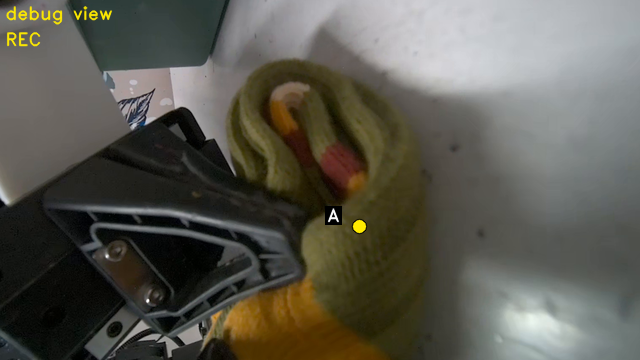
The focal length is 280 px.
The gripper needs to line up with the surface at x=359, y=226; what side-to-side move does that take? Right: 0.015 meters.
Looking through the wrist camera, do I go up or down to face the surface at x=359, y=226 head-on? Up.
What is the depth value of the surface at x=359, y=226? 0.055 meters.
